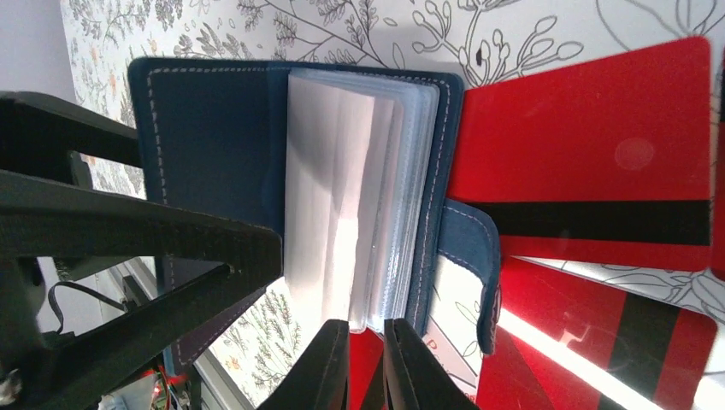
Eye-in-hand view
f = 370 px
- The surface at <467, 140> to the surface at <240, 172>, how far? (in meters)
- 0.080 m
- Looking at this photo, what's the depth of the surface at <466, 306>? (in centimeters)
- 13.3 cm
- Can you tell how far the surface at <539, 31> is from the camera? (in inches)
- 3.9 in
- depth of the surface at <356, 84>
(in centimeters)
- 11.6 cm
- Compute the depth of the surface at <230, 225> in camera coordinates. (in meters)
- 0.096 m
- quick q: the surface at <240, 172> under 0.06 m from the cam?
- no
